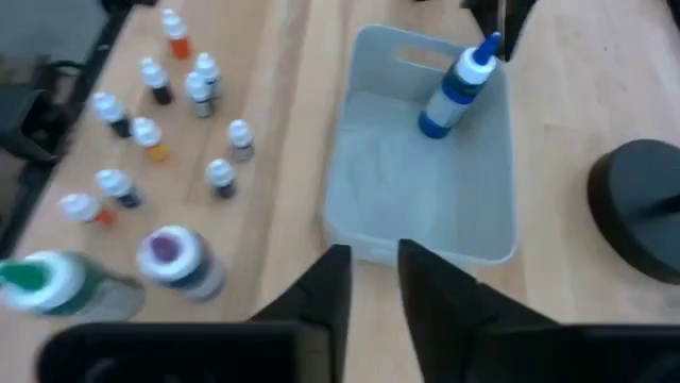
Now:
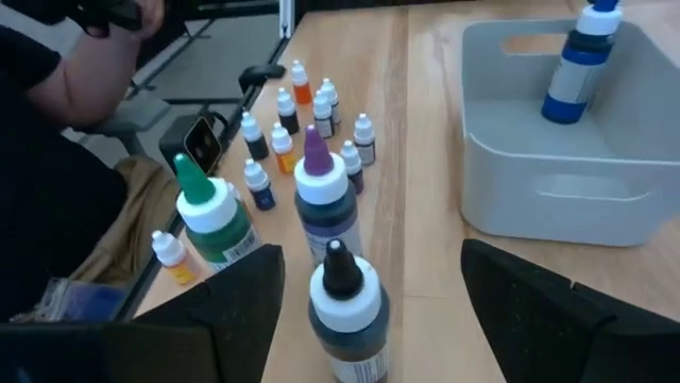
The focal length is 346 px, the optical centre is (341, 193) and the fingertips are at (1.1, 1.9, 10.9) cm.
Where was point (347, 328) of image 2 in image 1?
out of view
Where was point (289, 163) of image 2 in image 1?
[158, 154]
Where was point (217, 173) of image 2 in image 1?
[69, 150]
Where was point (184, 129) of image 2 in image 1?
[15, 110]
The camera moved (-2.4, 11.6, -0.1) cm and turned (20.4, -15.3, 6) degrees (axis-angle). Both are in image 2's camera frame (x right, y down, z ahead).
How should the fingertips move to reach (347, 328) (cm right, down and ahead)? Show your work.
In image 1: out of view, so can't triangulate
Depth by eye ≈ 13.4 cm
Right of the camera = (x - centre x) × depth / focal length = (347 - 341) × 13.4 / 346 = 0.2 cm
Down from the camera = (y - centre y) × depth / focal length = (328 - 193) × 13.4 / 346 = 5.2 cm
From the fingertips = (right, down, depth) - fingertips = (0.2, 5.2, 13.4) - (1.1, 1.9, 10.9) = (-0.9, 3.3, 2.5) cm
Between the fingers? no
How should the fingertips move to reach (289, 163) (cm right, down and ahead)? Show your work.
In image 1: (158, 154)
Lens distortion: small
With the camera's turn undone = (158, 154) rotated by (-20.4, 15.3, -6) degrees = (264, 291)
Disparity in y = 291 - 163 = 128 px
Pixels from centre = 291 - 193 = 98 px
Depth = (focal length × move down - pixels from centre × move ahead) / disparity = (346 × 11.6 - 98 × (-0.1)) / 128 = (4013.6 - (-9.8)) / 128 = 4023.4 / 128 = 31.4 cm
Right of the camera = (x - centre x) × depth / focal length = (289 - 341) × 31.4 / 346 = -4.7 cm
Down from the camera = (y - centre y) × depth / focal length = (163 - 193) × 31.4 / 346 = -2.7 cm
From the fingertips = (right, down, depth) - fingertips = (-4.7, -2.7, 31.4) - (1.1, 1.9, 10.9) = (-5.8, -4.6, 20.5) cm
Between the fingers? no
